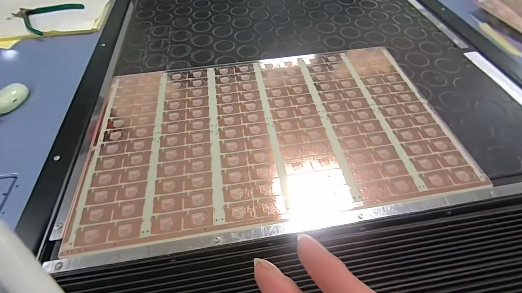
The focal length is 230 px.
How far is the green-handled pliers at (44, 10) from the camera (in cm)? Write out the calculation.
Edges: (11, 14), (84, 7)
Real span across the line of sight ≈ 16.9 cm
Span in pixels = √((84 - 11)² + (14 - 7)²) = 73 px
Distance = focal length × real span / span in pixels = 230 × 16.9 / 73 = 53.2 cm
